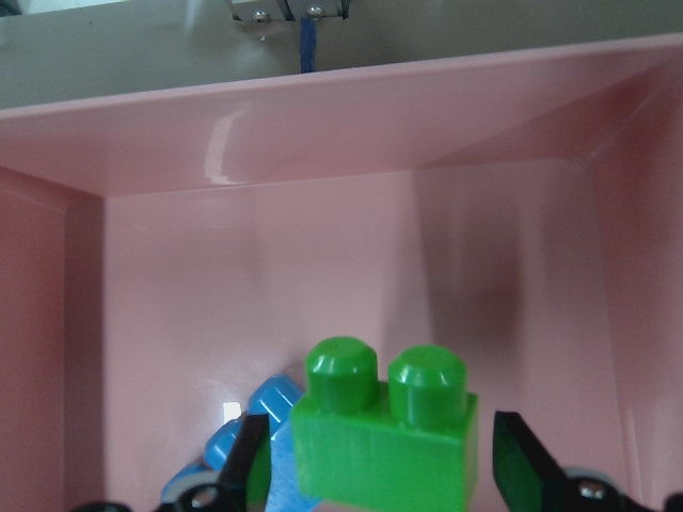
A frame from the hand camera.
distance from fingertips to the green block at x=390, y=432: 1.8 cm.
